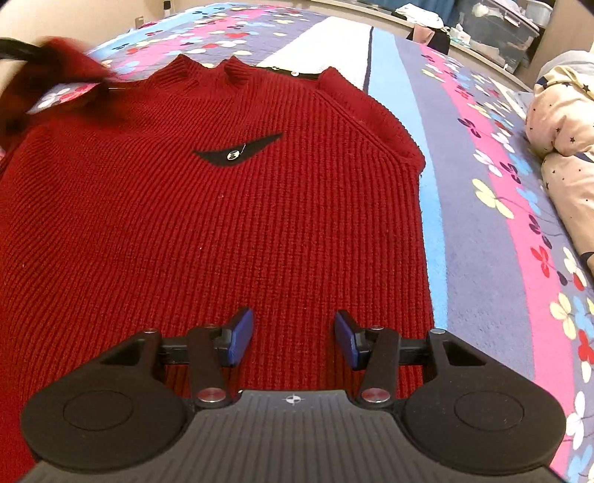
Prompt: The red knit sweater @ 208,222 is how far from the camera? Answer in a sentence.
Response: The distance from the camera to the red knit sweater @ 208,222 is 166 mm.

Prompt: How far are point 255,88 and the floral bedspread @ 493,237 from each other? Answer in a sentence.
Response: The distance from point 255,88 to the floral bedspread @ 493,237 is 327 mm.

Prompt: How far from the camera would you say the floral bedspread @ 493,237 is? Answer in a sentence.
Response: The camera sees the floral bedspread @ 493,237 at a depth of 267 mm.

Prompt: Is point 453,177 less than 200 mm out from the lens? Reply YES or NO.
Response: NO.

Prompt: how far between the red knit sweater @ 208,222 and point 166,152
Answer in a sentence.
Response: In the real scene, the red knit sweater @ 208,222 and point 166,152 are separated by 106 mm, point to point.

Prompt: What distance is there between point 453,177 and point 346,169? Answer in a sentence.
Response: The vector from point 453,177 to point 346,169 has a length of 211 mm.

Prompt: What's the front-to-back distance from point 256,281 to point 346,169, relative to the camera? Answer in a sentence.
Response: The additional distance from the camera to point 346,169, beyond point 256,281, is 51 mm.

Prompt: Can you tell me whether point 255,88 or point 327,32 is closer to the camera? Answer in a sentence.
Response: Comparing how far point 255,88 and point 327,32 are from the camera, the nearer is point 255,88.

